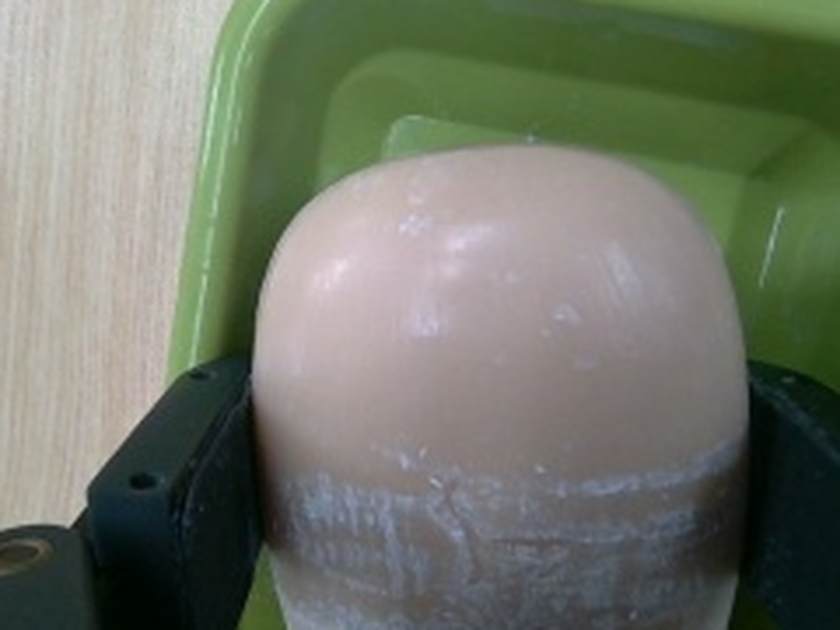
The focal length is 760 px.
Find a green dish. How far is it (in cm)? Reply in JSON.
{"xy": [813, 99], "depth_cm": 9.1}
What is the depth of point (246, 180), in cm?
9.3
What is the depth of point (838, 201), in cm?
9.9
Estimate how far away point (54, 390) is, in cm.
13.7
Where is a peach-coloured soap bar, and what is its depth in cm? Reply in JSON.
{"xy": [502, 390], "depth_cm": 6.7}
